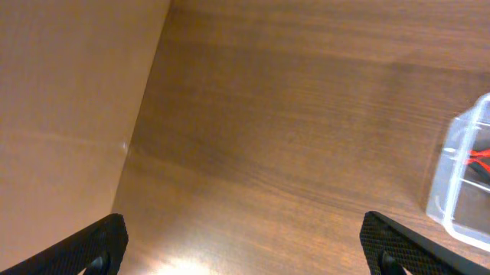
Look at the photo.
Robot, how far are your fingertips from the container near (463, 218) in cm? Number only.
43.8
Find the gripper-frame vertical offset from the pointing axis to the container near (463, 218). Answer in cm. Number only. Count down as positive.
19.9
